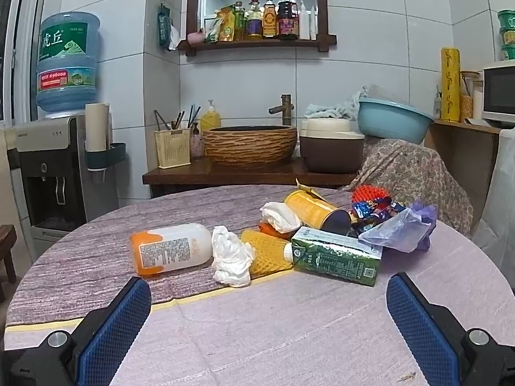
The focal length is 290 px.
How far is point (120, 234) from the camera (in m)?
0.506
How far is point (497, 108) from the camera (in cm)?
87.6
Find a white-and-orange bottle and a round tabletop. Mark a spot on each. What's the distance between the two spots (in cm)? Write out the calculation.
White-and-orange bottle: pixel (171, 248), depth ≈ 37.5 cm
Round tabletop: pixel (268, 375), depth ≈ 23.2 cm
Gap in the image plane ≈ 16.1 cm
Depth gap = 37.5 − 23.2 = 14.3 cm
Straight-line distance = √(gap in the image plane² + depth gap²) = √(16.1² + 14.3²) = 21.5 cm
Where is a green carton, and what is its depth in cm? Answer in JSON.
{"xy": [335, 260], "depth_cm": 37.3}
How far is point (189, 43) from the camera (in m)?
1.264
